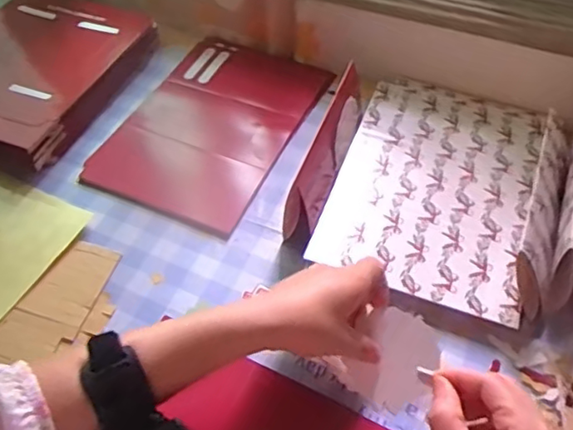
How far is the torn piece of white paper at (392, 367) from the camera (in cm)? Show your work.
Opposite edges: (420, 316), (352, 391)
True size ~ 7.6 cm
Size in pixels = sqrt((420 - 352)**2 + (391 - 316)**2) = 101 px
Focal length ~ 600 px
Depth = focal length * true size / size in pixels = 600 * 7.6 / 101 = 45.1 cm
